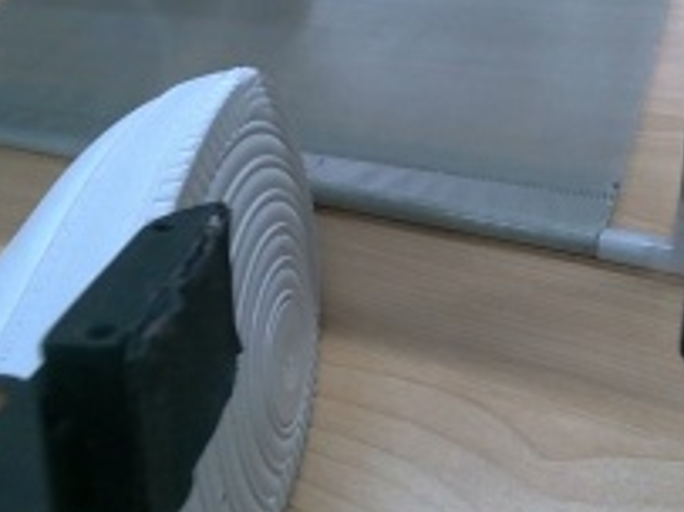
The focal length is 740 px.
| the surface at column 173, row 183 camera range (meters) | 0.157 |
| distance the surface at column 604, row 277 to the surface at column 584, row 503 (meters) | 0.080 |
| front-most of the surface at column 604, row 277, the surface at column 678, row 5 | surface at column 604, row 277 |
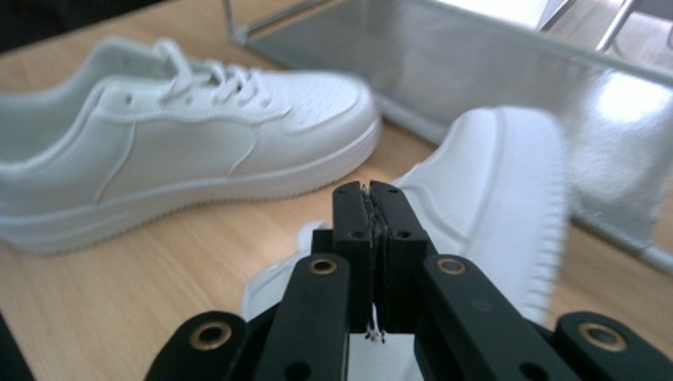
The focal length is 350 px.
| the surface at column 18, row 26 camera range (meters) | 0.927 |
| distance the surface at column 75, row 300 to the surface at column 203, row 27 (meters) | 0.364 |
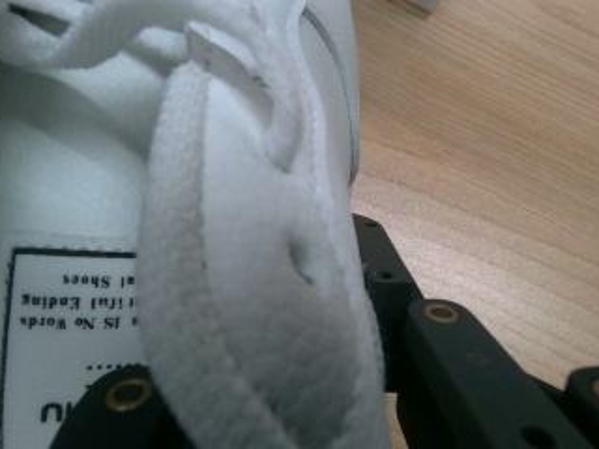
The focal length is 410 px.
| the surface at column 356, row 201 camera range (meters) | 0.151 |
| distance the surface at column 579, row 217 to the surface at column 483, row 369 (meters) | 0.123 |
